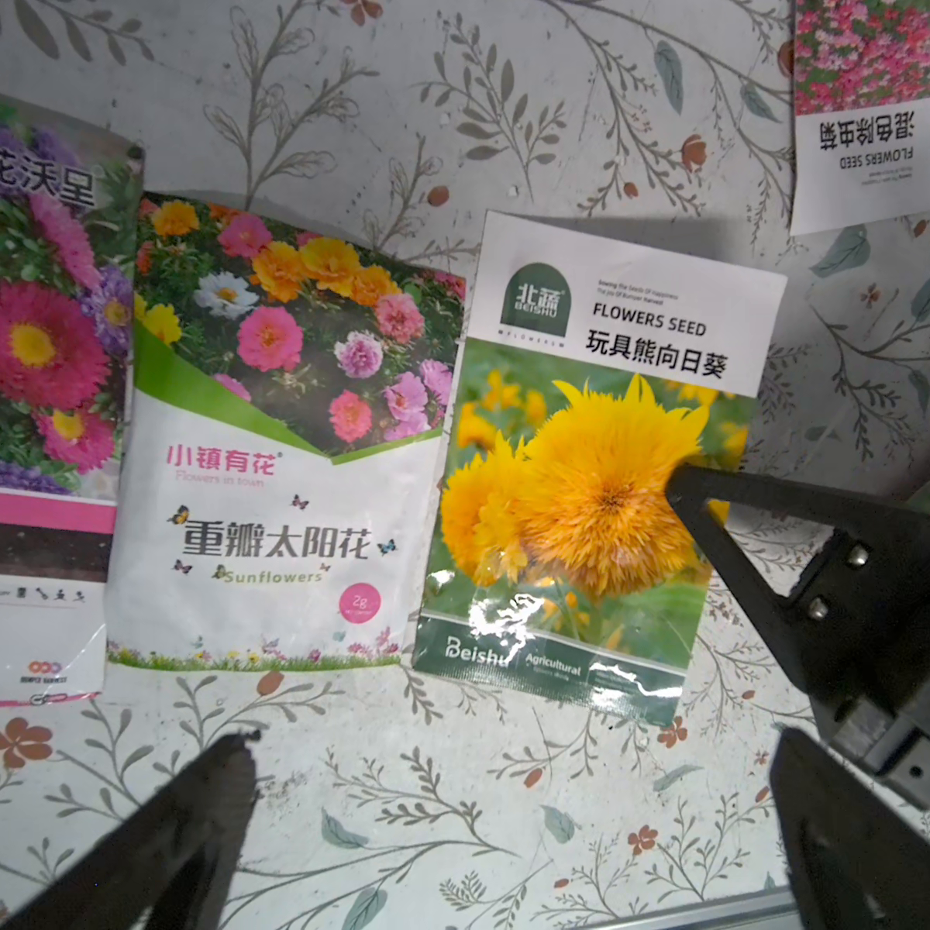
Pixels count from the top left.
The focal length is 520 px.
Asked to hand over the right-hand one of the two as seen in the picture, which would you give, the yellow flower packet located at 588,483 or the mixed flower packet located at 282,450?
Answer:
the yellow flower packet
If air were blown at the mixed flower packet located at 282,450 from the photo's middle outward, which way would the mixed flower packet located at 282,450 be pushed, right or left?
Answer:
left
